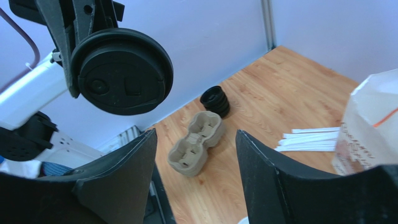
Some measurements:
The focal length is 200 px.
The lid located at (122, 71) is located 8.1 centimetres from the end effector's fingertips.
